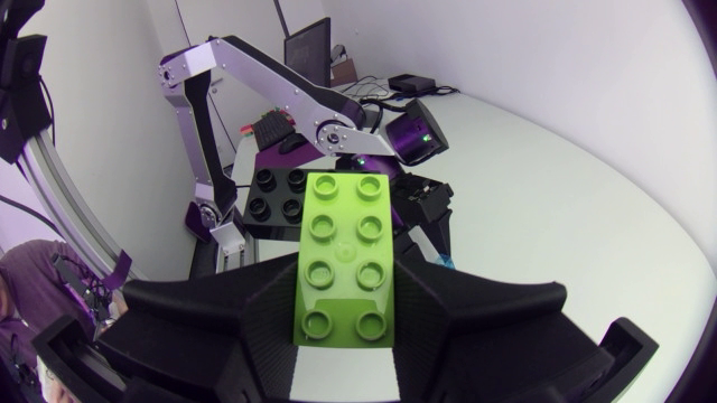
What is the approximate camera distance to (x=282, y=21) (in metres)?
2.102

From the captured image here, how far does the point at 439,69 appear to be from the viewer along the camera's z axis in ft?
3.373

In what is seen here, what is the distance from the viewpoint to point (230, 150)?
8.560 ft

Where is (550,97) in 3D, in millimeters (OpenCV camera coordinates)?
(596, -268, 543)

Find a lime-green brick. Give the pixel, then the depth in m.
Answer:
(345,240), 0.093 m

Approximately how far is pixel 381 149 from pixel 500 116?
66.9cm

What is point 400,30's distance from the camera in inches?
45.34

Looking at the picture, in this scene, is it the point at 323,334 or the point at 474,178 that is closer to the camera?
the point at 323,334

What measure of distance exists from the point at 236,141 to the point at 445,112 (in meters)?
2.363

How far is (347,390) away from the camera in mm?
255

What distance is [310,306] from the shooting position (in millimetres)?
82

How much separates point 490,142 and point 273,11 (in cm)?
245.8

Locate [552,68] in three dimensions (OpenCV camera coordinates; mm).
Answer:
(572, -336, 483)

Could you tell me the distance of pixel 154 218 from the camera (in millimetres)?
1289

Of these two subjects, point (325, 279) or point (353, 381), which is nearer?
point (325, 279)

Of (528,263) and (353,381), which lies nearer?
(353,381)

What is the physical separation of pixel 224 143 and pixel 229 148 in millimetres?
75

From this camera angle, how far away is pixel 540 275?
297 millimetres
